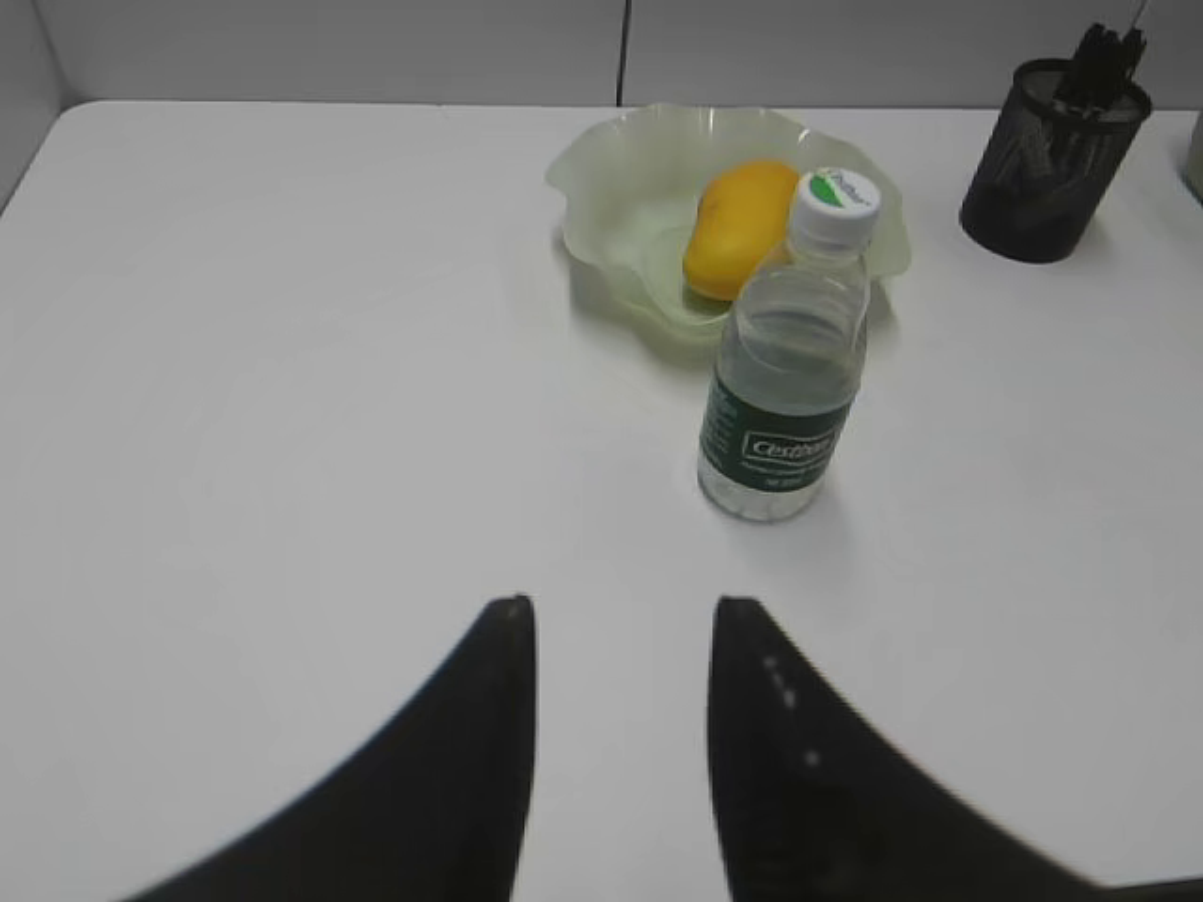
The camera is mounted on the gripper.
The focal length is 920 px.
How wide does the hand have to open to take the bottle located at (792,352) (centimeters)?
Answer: 5.8 cm
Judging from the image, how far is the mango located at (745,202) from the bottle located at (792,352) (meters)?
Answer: 0.196 m
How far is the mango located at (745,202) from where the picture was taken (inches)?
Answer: 21.1 in
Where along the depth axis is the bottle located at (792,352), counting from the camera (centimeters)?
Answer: 36.8 cm
